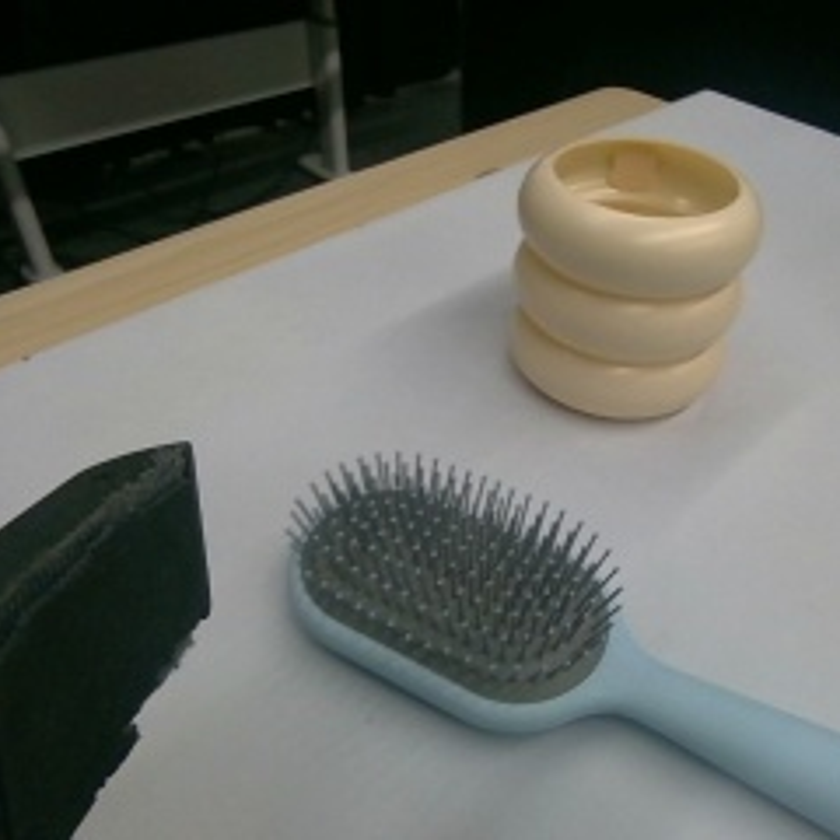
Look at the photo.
how wide the cream holder @ (617,253) is? Use cm. ~9.4 cm
Of the two, the cream holder @ (617,253) and the hairbrush, which one is farther back? the cream holder
